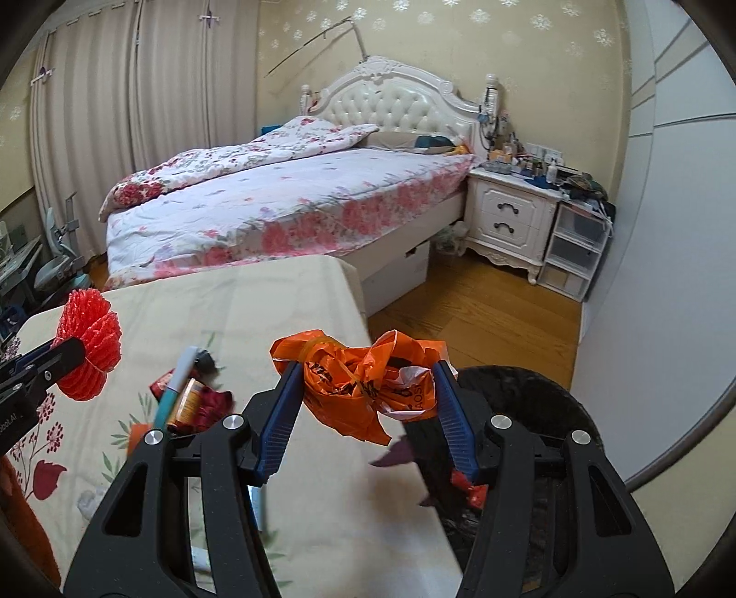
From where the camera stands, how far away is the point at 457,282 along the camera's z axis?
57.71 inches

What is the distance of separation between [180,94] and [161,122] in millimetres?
323

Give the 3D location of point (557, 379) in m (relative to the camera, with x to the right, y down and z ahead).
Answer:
(0.761, 0.335, 0.928)

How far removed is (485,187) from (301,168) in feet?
3.156

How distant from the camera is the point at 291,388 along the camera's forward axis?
93 mm

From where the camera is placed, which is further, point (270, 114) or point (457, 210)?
point (270, 114)

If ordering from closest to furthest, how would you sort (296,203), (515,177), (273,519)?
(273,519) < (296,203) < (515,177)

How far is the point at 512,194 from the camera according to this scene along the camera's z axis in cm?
129.7

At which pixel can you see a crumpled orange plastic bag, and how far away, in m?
(364, 387), 0.103 m

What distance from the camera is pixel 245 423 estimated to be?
0.069 metres

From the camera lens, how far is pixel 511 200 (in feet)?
4.335

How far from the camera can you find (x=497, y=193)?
1.352 m

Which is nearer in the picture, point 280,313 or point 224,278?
point 280,313

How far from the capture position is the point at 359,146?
5.578 ft

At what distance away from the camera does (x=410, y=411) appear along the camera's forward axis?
0.102 m

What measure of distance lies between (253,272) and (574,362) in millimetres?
1272

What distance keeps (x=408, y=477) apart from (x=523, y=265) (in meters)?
1.575

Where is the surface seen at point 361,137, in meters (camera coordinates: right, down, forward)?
(-0.050, -1.047, 1.661)
